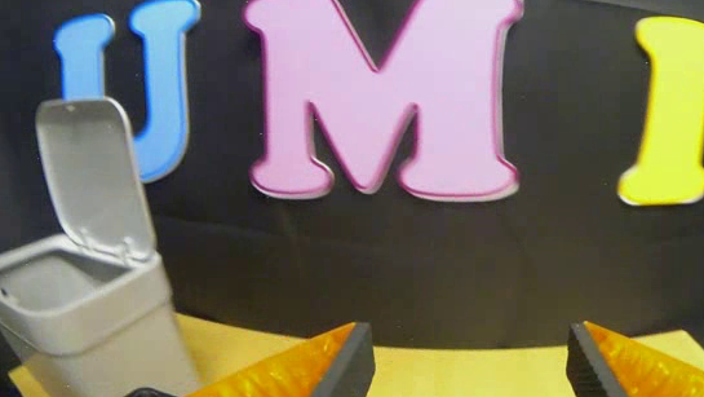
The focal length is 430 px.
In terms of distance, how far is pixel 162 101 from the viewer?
560 mm

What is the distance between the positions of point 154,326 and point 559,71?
1.848 feet

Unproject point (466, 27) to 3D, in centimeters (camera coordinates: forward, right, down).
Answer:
(43.8, 12.9, -22.9)

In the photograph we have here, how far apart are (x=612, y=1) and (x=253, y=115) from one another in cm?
50.3

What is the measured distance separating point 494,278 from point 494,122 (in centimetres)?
25.1

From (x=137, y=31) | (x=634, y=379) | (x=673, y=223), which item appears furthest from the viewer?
(x=137, y=31)

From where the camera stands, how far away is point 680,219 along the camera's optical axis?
0.46 meters

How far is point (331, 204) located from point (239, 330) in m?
0.36

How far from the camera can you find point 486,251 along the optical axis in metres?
0.54

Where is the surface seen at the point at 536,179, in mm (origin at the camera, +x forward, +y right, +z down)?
(484, 231, -25)

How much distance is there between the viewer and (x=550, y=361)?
567 millimetres

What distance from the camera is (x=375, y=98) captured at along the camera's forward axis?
1.605 ft

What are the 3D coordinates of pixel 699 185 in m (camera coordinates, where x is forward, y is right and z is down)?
(0.434, 0.483, -0.007)

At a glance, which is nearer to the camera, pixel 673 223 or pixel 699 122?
pixel 699 122

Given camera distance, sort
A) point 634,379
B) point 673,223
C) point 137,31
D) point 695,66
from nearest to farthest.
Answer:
point 634,379 → point 695,66 → point 673,223 → point 137,31

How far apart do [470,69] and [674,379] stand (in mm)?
447

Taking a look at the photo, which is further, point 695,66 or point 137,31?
point 137,31

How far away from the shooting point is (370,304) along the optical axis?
0.61 m

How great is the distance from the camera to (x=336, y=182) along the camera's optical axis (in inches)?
21.27

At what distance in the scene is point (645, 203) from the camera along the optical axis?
1.516 ft

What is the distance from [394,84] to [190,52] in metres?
0.30

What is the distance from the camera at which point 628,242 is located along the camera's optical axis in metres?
0.49

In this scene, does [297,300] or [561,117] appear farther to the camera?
[297,300]
